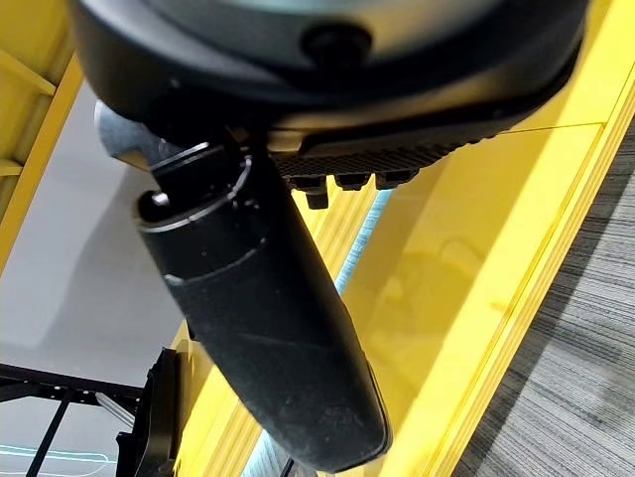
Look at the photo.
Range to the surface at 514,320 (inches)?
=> 17.4 in
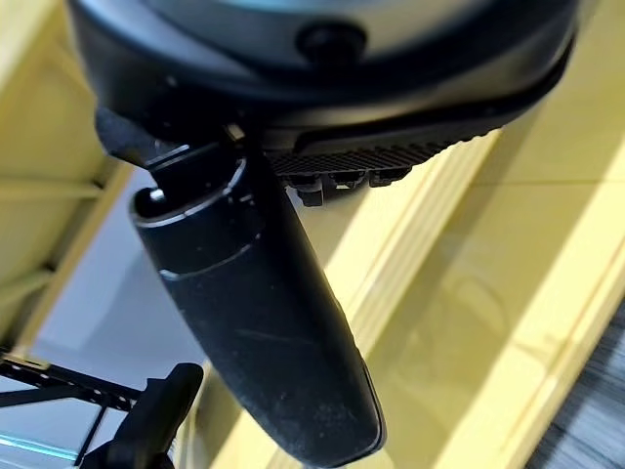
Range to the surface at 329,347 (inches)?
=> 2.9 in
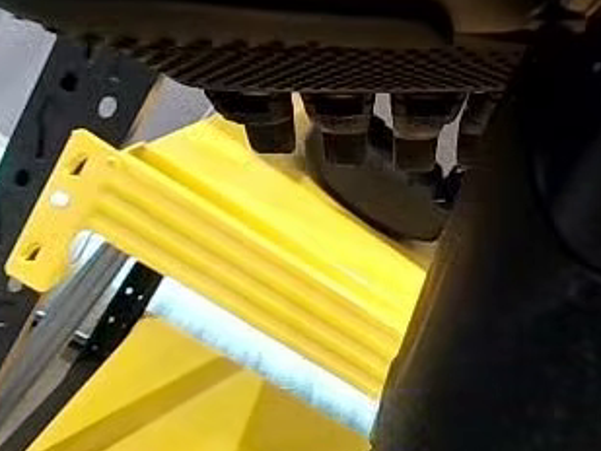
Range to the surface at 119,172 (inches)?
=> 13.2 in
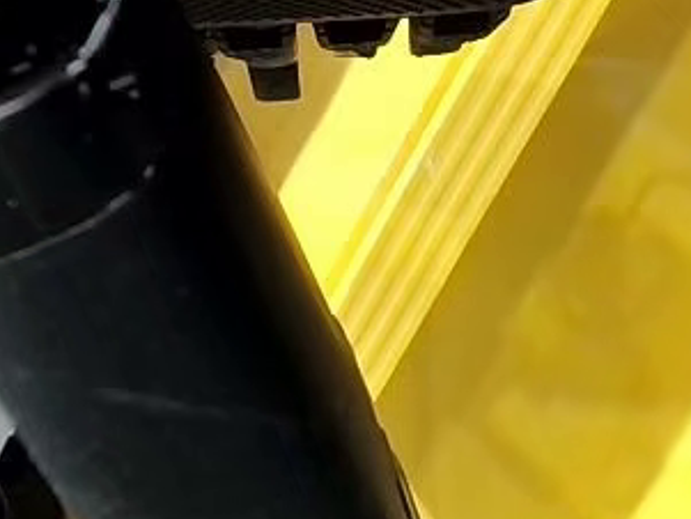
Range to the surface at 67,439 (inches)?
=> 2.7 in
